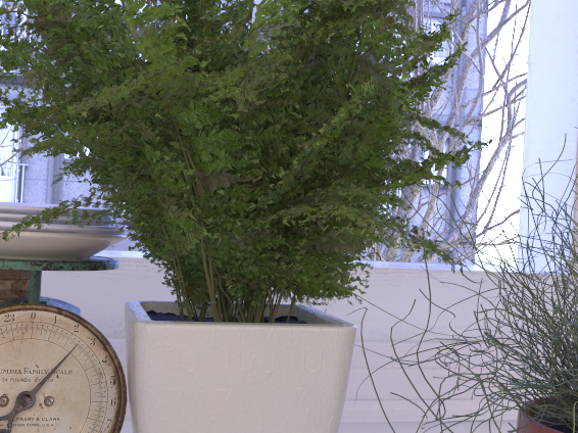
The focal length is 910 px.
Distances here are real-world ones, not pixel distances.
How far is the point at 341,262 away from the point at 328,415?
0.13 metres

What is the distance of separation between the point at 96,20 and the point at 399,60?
0.75 ft

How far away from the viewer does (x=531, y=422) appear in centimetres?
62

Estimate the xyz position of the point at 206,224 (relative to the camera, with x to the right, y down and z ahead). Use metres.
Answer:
(-0.06, 0.01, 0.63)

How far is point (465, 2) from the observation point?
4.91 m

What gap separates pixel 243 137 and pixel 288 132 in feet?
0.25

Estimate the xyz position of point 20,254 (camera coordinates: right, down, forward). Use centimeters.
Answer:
(-22, 3, 75)

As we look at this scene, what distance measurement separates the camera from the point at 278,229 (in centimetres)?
70

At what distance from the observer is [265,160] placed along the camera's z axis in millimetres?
675

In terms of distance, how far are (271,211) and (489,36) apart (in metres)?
2.36

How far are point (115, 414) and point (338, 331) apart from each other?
0.22 metres

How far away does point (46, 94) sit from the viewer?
2.28 feet

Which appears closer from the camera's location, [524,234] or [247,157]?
[247,157]

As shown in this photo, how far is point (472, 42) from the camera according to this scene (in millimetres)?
4925

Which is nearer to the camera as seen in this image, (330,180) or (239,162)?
(239,162)

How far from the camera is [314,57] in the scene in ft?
2.22

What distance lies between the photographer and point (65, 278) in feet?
4.05

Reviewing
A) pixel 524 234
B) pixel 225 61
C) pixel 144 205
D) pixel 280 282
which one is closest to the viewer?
pixel 225 61

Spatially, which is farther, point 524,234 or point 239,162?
point 524,234

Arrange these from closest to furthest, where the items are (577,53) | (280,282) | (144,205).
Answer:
(144,205)
(280,282)
(577,53)

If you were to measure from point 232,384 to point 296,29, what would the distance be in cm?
26

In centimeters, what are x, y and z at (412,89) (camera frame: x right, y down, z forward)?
(9, -9, 64)

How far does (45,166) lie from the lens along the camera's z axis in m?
4.43
